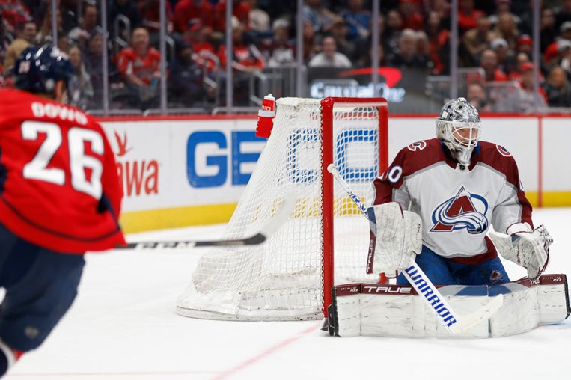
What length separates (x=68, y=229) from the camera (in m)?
4.47

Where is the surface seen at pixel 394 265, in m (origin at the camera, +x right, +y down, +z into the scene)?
(0.40, 0.27, 7.48)

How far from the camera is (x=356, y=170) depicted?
395 inches

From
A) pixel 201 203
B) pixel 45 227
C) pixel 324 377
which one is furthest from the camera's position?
pixel 201 203

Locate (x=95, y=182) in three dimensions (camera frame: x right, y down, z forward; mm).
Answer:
(-433, -18, 4672)

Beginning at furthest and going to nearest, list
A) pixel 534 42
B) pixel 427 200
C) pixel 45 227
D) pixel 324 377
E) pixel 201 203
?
pixel 534 42
pixel 201 203
pixel 427 200
pixel 324 377
pixel 45 227

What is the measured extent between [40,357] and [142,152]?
7.28 m

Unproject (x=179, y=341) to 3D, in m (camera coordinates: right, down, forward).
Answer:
(-0.39, 0.56, 7.63)

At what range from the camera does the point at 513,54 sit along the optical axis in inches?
783

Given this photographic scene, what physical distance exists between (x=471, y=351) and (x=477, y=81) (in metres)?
11.1

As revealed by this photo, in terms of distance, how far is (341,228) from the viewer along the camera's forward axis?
9.56 meters

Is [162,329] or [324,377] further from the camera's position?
[162,329]

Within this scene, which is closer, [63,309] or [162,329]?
[63,309]

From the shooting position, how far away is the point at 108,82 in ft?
47.3

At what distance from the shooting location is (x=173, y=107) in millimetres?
15329

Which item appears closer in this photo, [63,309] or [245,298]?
[63,309]

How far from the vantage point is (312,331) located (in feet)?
25.8

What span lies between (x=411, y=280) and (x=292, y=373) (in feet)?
3.41

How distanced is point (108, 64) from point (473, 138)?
7.18m

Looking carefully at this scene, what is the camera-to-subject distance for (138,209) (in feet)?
46.9

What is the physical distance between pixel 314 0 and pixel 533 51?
2.68 metres

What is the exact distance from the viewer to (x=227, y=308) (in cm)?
844

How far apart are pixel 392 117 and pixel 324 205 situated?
8842mm
